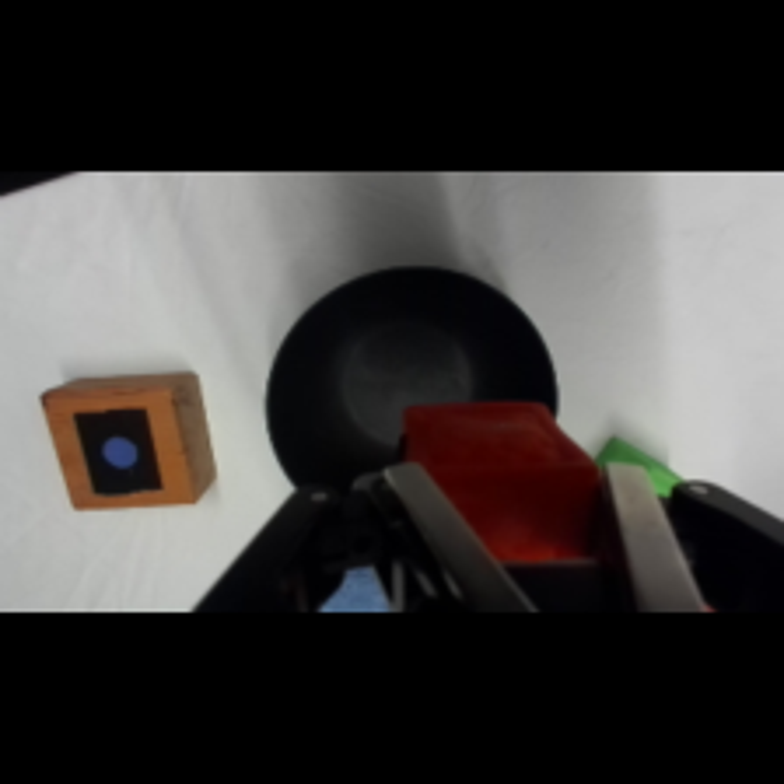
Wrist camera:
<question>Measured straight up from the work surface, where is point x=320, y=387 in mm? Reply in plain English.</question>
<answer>Measured up from the work surface, point x=320, y=387 is at 18 mm.</answer>
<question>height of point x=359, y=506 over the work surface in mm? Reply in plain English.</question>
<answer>Measured up from the work surface, point x=359, y=506 is at 204 mm.</answer>
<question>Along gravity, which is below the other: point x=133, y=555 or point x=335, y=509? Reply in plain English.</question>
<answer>Of point x=133, y=555 and point x=335, y=509, point x=133, y=555 is lower.</answer>
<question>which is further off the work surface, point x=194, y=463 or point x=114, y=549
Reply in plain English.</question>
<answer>Of point x=194, y=463 and point x=114, y=549, point x=194, y=463 is higher.</answer>
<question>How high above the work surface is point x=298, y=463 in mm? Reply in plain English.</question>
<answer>Measured up from the work surface, point x=298, y=463 is at 53 mm.</answer>
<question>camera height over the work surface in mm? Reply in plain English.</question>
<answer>The camera is 301 mm above the work surface.</answer>
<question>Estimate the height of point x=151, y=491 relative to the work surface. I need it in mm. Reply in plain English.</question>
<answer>Relative to the work surface, the height of point x=151, y=491 is 37 mm.</answer>
